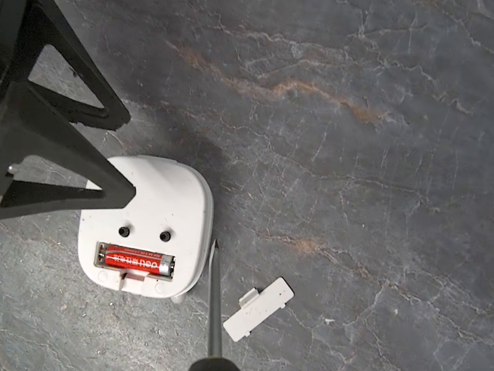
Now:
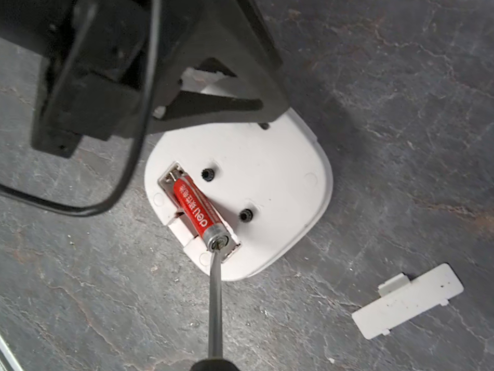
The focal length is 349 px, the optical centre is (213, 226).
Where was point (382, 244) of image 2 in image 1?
[239, 267]
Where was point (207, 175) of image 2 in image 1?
moved
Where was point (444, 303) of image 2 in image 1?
[283, 306]
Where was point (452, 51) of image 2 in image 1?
[268, 133]
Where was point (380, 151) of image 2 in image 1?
[231, 201]
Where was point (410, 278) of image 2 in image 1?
[259, 290]
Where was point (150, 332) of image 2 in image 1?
[62, 365]
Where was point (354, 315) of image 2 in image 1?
[224, 324]
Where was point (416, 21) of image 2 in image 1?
[245, 112]
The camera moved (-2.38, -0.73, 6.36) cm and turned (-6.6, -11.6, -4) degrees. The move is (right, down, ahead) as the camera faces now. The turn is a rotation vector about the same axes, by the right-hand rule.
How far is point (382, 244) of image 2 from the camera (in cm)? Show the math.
In image 1: (239, 267)
Lens distortion: small
With the camera's turn undone = (239, 267) rotated by (6.6, 11.6, 4) degrees = (310, 232)
Disparity in x = 310 − 382 = -72 px
Pixels from centre = 310 − 213 = 97 px
Depth = (focal length × move right − pixels from centre × move ahead) / disparity = (349 × (-2.38) − 97 × 6.36) / (-72) = (-830.62 − 616.92) / (-72) = -1447.54 / (-72) = 20.1 cm
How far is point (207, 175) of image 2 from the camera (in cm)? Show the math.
In image 1: it moved, so can't triangulate
Depth by eye ≈ 19.4 cm
